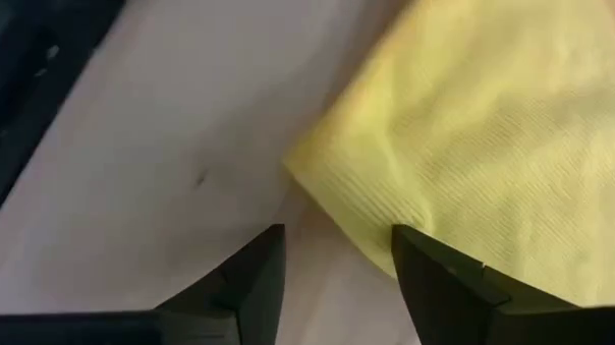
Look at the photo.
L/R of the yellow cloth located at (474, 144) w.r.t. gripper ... right
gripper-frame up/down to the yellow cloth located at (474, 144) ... up: 25 mm
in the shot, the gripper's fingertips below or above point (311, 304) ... above
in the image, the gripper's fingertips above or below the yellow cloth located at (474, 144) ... below
